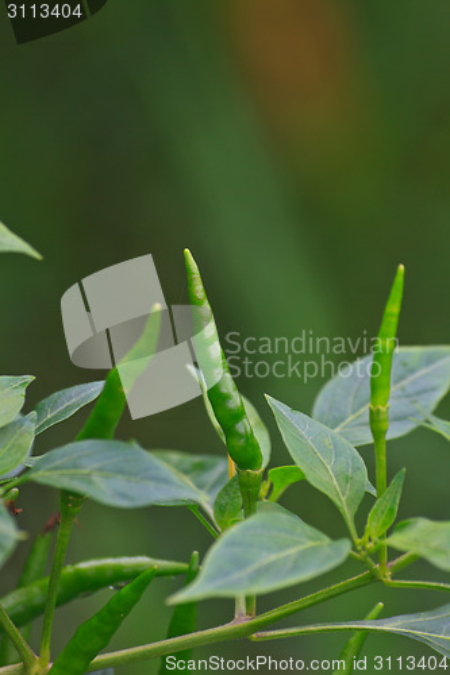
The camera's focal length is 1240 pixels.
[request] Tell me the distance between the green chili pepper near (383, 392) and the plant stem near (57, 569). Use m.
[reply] 0.079 meters
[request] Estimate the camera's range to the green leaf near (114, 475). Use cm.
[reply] Looks like 22.3 centimeters.
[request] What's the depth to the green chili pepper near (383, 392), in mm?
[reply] The depth is 267 millimeters.
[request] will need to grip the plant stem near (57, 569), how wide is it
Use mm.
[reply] 2 millimeters wide.
